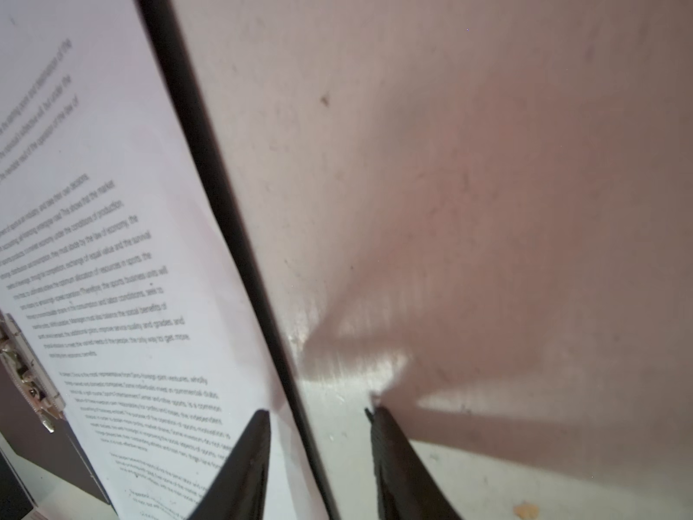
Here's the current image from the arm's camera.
<question>Farther one, the metal spine clip at (20,360) or the spot at pixel (583,360)?</question>
<answer>the metal spine clip at (20,360)</answer>
<question>Of the spot at pixel (384,209) and the spot at pixel (37,455), is the latter farther from the camera? Yes or no?</question>
<answer>yes</answer>
<question>Taking 0.035 metres as the threshold, is the spot at pixel (606,417) beyond it from the camera? Yes or no?</question>
<answer>yes</answer>
